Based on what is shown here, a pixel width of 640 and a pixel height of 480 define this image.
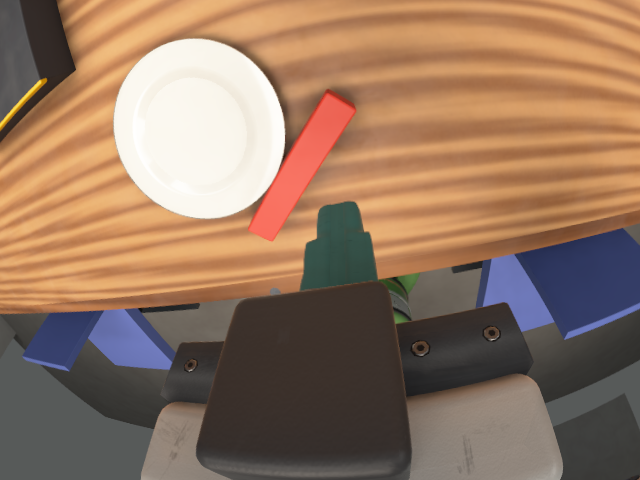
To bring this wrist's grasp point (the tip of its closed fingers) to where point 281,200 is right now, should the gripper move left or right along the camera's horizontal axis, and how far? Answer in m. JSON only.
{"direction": "left", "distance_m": 0.046}

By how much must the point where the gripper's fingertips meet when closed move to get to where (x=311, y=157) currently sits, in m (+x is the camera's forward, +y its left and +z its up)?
(0.084, 0.019, 0.060)

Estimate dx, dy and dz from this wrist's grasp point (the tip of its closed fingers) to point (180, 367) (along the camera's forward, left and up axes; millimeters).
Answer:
(-83, 51, -44)

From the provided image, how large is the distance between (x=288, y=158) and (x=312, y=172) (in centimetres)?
2.3

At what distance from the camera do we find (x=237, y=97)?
23.1 centimetres

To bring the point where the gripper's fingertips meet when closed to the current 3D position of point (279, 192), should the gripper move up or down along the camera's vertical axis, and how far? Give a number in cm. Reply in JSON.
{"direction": "up", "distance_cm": 3.4}

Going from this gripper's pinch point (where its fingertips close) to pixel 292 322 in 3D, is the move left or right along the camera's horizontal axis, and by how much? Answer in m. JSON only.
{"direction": "left", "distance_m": 0.017}

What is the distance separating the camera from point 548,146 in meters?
0.242

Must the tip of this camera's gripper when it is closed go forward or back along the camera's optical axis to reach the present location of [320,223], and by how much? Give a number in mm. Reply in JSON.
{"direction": "back", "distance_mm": 21}

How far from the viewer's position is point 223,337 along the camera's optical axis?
1.881 m

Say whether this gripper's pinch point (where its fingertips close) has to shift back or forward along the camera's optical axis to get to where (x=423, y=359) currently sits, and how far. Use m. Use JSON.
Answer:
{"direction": "back", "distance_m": 0.096}

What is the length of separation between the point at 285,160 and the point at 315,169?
2.6 cm

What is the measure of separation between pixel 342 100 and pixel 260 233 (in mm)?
146

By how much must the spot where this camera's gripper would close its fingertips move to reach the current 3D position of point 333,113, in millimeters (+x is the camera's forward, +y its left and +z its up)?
(62, 1, 90)

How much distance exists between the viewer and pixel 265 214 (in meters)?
0.276

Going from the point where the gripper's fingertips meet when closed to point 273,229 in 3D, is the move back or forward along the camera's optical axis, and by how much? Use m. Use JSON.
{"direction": "forward", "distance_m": 0.128}

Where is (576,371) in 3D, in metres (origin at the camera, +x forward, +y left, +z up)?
(2.296, -2.880, -1.476)

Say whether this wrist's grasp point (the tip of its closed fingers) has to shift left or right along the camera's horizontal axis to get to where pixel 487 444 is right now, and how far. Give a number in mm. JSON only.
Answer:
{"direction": "right", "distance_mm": 19}

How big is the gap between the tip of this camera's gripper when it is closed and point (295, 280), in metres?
0.216

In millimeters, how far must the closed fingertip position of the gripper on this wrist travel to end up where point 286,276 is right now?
214
